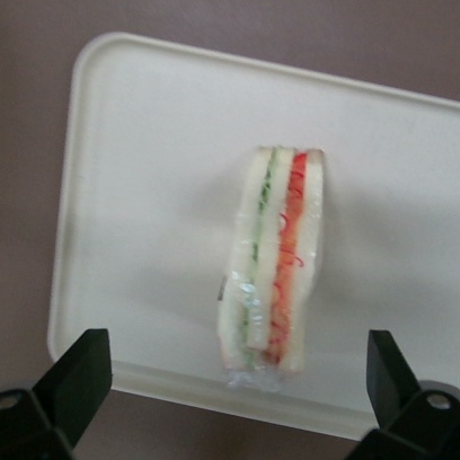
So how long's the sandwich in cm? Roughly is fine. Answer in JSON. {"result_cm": 14}
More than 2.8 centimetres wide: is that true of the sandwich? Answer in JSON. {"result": true}
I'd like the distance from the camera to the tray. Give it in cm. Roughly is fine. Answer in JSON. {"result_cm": 31}
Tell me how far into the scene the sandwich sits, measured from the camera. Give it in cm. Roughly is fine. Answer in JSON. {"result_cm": 25}
